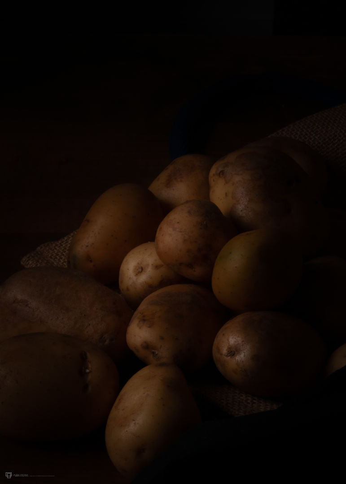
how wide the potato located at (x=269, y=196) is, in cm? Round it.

around 6 centimeters

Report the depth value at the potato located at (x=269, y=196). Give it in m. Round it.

around 0.67 meters

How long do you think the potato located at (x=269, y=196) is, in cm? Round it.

around 10 centimeters

